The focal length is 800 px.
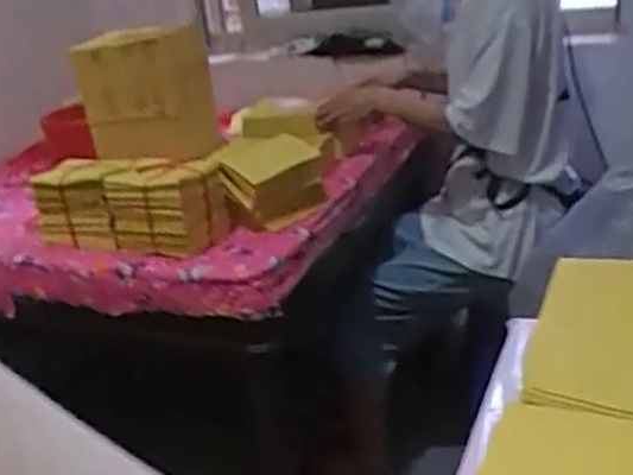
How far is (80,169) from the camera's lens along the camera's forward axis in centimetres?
142.8

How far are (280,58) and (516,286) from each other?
1.03 meters

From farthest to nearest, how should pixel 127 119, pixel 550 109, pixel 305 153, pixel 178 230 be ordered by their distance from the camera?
pixel 550 109 > pixel 127 119 > pixel 305 153 > pixel 178 230

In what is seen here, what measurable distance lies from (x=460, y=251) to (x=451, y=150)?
0.21 metres

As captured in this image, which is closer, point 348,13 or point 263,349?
point 263,349

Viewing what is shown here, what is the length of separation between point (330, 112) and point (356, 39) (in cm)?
57.5

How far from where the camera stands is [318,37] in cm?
212.1

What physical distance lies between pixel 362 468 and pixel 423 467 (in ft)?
0.52

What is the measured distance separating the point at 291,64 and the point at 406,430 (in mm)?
1043

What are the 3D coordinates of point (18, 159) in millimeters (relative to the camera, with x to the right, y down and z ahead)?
(-710, -185, 1888)

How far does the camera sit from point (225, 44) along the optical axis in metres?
2.40

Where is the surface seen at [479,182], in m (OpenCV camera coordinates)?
(0.344, -0.117, 1.716)

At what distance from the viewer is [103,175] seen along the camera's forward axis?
137.3 cm

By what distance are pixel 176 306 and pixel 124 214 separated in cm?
18.4

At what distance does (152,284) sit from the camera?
1351 millimetres

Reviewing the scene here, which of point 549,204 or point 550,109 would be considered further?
point 550,109

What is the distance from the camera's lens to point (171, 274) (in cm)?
133.2

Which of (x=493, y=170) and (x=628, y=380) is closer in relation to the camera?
(x=628, y=380)

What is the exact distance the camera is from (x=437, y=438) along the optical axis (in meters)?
1.98

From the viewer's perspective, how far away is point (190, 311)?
52.26 inches

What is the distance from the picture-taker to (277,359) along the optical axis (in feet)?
4.35

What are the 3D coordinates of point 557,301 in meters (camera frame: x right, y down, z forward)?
(0.262, 0.069, 0.887)

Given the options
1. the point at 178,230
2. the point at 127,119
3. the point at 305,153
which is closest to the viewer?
the point at 178,230
